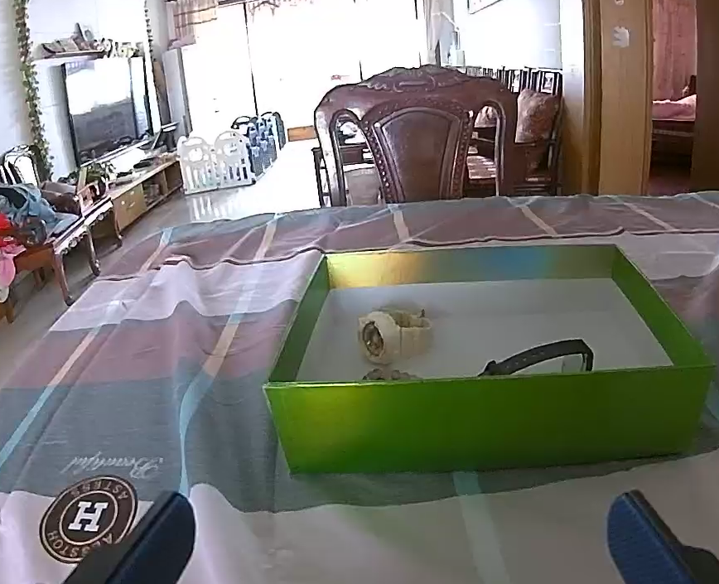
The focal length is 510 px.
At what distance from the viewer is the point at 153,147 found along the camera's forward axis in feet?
16.307

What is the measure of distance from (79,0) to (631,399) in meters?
5.054

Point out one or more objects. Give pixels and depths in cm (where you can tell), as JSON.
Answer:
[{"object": "cream watch", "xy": [392, 329], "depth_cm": 40.6}, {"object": "black band", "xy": [538, 357]}, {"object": "green box", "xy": [485, 415], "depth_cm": 28.2}]

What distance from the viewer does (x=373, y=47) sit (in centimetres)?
531.1

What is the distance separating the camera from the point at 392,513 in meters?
0.282

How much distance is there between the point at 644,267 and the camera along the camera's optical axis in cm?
55.7

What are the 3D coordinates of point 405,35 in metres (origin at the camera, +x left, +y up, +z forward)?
(-0.465, 2.925, 5.249)

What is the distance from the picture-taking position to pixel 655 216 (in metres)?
0.727

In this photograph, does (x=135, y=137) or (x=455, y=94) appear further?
(x=135, y=137)

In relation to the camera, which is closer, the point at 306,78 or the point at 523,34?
the point at 523,34

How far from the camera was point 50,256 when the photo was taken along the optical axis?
2584 mm

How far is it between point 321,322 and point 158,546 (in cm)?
35.4

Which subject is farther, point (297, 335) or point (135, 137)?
point (135, 137)

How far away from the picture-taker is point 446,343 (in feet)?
1.444

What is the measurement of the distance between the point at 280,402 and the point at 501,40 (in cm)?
406.6

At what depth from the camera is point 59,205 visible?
9.746 ft

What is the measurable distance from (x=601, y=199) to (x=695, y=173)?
115.74 inches

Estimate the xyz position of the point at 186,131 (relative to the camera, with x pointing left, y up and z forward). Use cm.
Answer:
(199.9, 188.1, 546.8)
